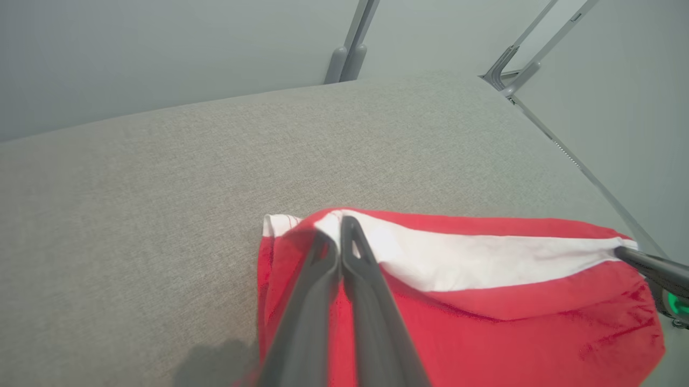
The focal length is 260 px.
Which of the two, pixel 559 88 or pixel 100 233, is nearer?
pixel 100 233

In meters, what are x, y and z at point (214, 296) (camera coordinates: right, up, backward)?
(-0.078, -0.066, -0.160)

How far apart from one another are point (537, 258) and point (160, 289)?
279mm

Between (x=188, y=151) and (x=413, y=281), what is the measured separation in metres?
0.195

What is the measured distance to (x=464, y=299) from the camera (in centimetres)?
18.8

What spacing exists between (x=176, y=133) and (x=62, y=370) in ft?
0.543

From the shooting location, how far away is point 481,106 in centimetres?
44.9

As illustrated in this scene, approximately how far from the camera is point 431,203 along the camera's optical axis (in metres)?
0.273

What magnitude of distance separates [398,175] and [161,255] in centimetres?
21.3

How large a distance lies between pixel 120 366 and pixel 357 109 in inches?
11.66

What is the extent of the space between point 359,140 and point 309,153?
6.4 cm

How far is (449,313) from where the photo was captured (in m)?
0.192

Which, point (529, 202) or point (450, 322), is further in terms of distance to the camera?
point (529, 202)

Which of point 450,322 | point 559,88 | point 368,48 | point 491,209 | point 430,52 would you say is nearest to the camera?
point 450,322

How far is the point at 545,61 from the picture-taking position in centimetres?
100.7

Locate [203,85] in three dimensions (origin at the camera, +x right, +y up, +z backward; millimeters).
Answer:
(-257, 188, -487)

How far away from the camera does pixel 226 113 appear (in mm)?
248

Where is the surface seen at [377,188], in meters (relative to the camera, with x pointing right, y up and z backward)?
(0.033, -0.001, -0.256)

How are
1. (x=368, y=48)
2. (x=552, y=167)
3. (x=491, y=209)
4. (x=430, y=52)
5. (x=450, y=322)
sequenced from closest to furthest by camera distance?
(x=450, y=322) < (x=491, y=209) < (x=552, y=167) < (x=368, y=48) < (x=430, y=52)

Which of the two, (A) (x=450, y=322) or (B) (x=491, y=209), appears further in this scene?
(B) (x=491, y=209)

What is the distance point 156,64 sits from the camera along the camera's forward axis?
16.65 inches

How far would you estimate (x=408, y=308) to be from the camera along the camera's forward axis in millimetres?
183

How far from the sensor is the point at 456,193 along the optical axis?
0.296 metres
